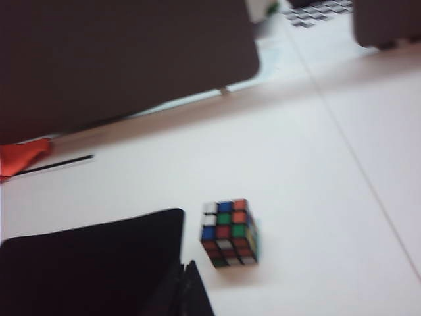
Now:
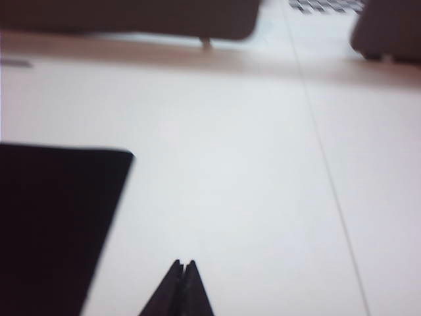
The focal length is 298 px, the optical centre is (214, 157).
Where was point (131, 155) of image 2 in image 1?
[181, 210]
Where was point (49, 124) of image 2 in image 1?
[114, 200]
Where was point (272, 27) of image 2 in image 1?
[281, 52]
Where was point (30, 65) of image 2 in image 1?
[92, 156]
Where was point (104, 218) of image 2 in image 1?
[169, 269]
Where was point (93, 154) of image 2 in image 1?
[150, 216]
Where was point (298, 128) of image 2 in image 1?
[323, 140]
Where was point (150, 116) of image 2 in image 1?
[189, 170]
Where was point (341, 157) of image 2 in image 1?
[372, 156]
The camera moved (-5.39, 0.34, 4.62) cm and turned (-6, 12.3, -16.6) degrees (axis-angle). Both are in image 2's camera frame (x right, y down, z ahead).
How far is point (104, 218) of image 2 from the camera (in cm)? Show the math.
In image 1: (169, 269)
Lens distortion: small
Corrected for the turn = (169, 269) rotated by (6, -12.3, 16.6) degrees = (76, 214)
Shift in x = 76 - 104 = -28 px
Pixels from centre = 76 - 214 = -138 px
Depth = (focal length · move right - pixels from centre · move ahead) / shift = (298 · (-5.39) - (-138) · 4.62) / (-28) = (-1606.22 - (-637.56)) / (-28) = -968.66 / (-28) = 34.6 cm
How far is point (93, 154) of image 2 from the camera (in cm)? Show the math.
In image 1: (150, 216)
Lens distortion: small
Corrected for the turn = (150, 216) rotated by (6, -12.3, 16.6) degrees = (70, 156)
Shift in x = 70 - 93 = -23 px
Pixels from centre = 70 - 214 = -144 px
Depth = (focal length · move right - pixels from centre · move ahead) / shift = (298 · (-5.39) - (-144) · 4.62) / (-23) = (-1606.22 - (-665.28)) / (-23) = -940.94 / (-23) = 40.9 cm
